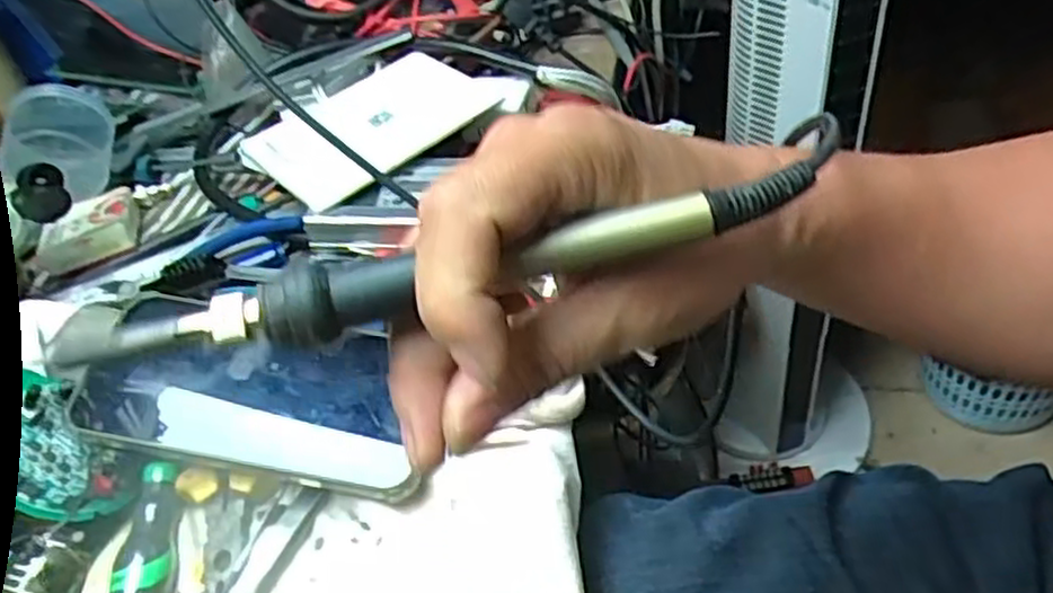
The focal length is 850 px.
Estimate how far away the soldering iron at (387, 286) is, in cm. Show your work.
Edges: (49, 365), (834, 152)
True size parallel to the image plane: about 21.0 cm
Apparent size = sqrt((834 - 49)^2 + (365 - 152)^2) = 813 px
Distance from the camera = focal length * true size / apparent size = 850 * 21.0 / 813 = 22.0 cm
